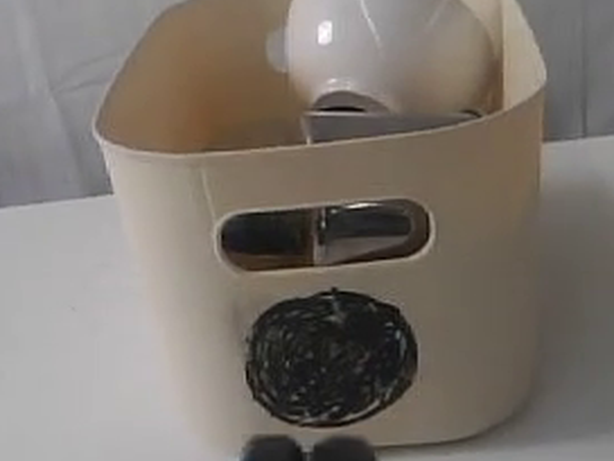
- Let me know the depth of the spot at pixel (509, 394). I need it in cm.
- 45 centimetres
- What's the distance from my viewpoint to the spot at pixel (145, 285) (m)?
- 0.44 metres
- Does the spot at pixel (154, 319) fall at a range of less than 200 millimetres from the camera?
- no
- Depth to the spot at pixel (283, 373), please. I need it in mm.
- 433 millimetres
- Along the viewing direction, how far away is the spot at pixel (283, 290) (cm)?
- 41 centimetres
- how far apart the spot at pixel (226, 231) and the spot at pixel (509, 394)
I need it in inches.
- 5 inches
